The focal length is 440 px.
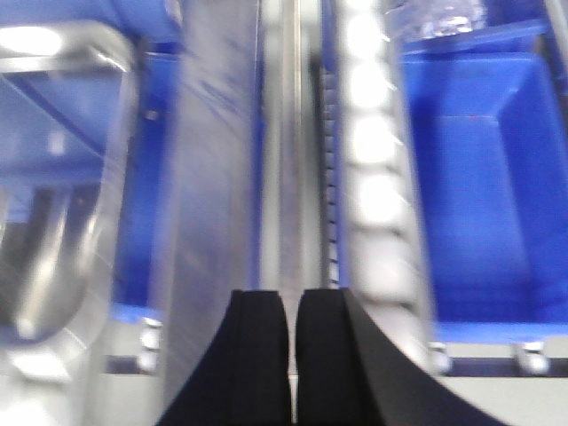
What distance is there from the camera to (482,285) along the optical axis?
719mm

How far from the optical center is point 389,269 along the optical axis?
21.4cm

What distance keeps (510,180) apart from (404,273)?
2.183 ft

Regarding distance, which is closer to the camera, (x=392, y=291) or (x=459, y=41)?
(x=392, y=291)

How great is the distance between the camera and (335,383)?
8.0cm

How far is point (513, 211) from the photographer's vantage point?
761mm

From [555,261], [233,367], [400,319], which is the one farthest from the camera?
[555,261]

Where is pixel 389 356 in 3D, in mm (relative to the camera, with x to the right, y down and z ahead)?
(20, 30, 83)

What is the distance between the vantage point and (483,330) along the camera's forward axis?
558mm

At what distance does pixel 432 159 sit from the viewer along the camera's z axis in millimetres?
819

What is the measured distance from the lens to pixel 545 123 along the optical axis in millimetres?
688

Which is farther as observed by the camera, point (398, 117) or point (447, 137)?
point (447, 137)

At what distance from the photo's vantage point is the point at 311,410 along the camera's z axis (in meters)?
0.075

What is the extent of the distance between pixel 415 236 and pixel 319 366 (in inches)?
5.91

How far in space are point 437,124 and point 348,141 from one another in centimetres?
64.7

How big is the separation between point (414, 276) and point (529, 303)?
60.4 cm

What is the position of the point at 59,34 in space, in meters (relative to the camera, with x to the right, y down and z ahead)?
(-0.140, -0.103, 0.276)

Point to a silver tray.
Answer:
[52,186]
